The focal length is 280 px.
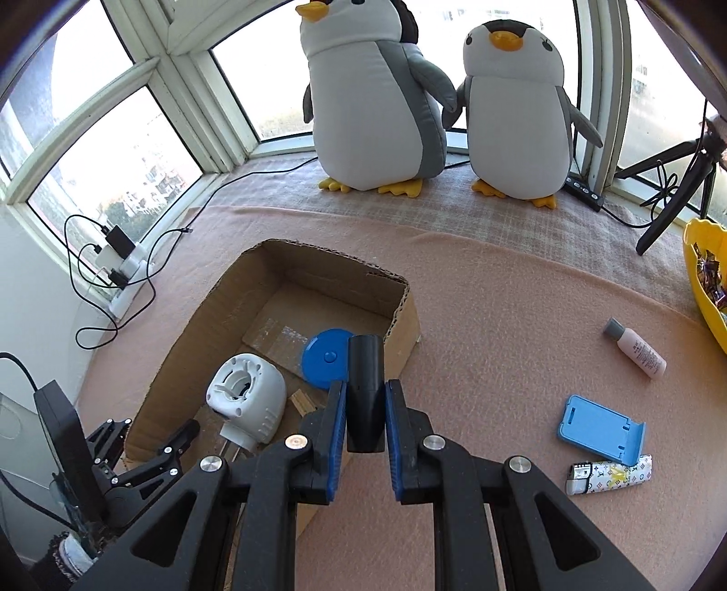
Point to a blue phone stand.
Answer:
[600,430]

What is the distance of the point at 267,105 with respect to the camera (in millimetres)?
441

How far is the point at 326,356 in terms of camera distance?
211mm

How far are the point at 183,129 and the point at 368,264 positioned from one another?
2.024ft

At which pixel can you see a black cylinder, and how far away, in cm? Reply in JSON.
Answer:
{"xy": [365, 364], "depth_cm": 12.0}

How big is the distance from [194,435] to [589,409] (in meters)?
0.34

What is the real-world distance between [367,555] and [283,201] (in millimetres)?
448

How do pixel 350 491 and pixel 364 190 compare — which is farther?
pixel 364 190

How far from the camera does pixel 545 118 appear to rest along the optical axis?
17.6cm

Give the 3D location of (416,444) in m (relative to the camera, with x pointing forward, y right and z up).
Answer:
(0.080, 0.016, -0.040)

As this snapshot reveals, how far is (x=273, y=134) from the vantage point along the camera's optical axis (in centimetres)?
51.4

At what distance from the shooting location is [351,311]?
0.813 feet

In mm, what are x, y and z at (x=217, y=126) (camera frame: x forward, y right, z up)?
(454, -327, 419)

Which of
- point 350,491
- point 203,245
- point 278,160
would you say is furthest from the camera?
point 278,160

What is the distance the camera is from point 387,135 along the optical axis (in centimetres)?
27.0

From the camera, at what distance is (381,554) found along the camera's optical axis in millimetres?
144

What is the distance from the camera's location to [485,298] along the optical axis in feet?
0.74

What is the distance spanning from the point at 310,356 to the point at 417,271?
0.12 m

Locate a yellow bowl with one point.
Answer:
(702, 273)

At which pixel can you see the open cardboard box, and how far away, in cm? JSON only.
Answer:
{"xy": [318, 268], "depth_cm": 23.7}

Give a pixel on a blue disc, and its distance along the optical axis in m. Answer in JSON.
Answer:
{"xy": [325, 356], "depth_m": 0.211}

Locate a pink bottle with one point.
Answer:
(636, 348)

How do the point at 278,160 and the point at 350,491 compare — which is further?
the point at 278,160
